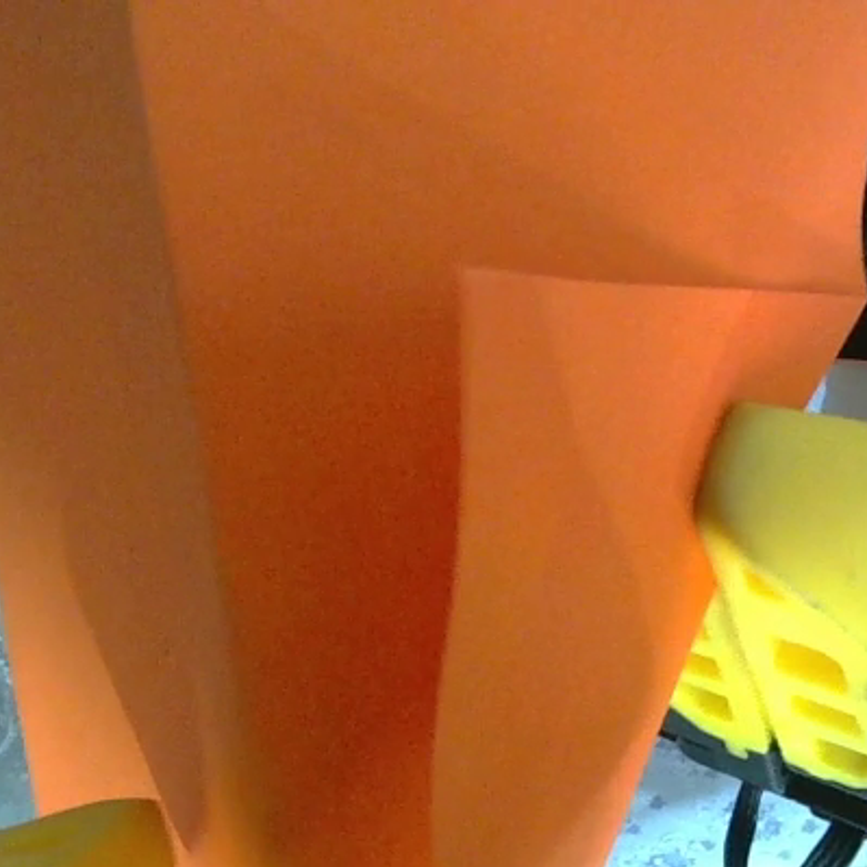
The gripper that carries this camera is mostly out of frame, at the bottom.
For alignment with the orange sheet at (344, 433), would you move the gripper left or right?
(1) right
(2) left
2

